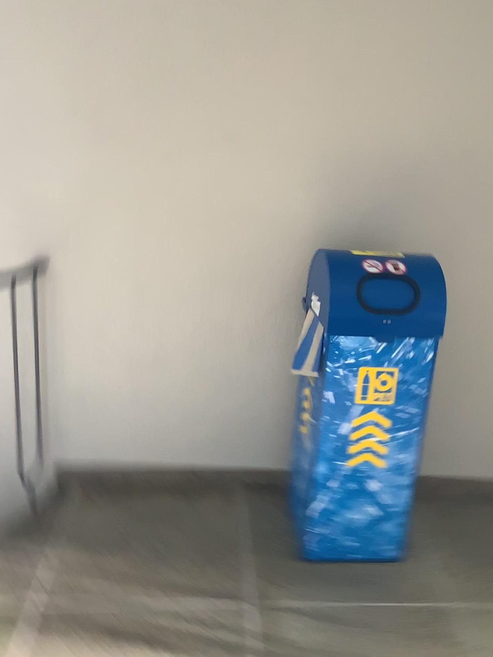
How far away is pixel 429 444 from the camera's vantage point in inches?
105

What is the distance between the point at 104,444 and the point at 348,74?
171 centimetres

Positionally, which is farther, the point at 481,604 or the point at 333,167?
the point at 333,167

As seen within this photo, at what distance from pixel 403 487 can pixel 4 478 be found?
160 centimetres

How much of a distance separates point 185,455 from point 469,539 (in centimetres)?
117

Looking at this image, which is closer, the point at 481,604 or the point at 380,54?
the point at 481,604

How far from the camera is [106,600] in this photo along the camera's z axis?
6.52ft

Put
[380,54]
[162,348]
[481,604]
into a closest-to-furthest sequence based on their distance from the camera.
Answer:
[481,604] < [380,54] < [162,348]

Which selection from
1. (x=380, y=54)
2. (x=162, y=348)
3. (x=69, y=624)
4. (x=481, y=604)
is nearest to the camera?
(x=69, y=624)

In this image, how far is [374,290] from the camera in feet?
6.39

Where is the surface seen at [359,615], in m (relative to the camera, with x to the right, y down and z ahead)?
(0.36, 0.90, 1.96)

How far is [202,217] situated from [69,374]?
818 millimetres

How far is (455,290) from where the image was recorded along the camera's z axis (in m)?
2.46

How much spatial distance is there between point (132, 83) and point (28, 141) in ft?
1.40

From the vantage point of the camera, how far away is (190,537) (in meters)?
2.32

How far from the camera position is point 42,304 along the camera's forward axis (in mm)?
2383

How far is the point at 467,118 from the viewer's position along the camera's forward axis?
2265mm

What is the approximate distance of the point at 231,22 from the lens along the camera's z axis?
2.13m

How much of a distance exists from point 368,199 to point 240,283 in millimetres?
581

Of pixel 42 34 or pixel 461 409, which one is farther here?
pixel 461 409

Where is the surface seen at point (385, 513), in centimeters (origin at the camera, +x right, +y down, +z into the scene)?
(49, 65, 217)

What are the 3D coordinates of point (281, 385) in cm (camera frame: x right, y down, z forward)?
(14, 23, 255)

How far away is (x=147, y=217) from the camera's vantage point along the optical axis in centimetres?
231
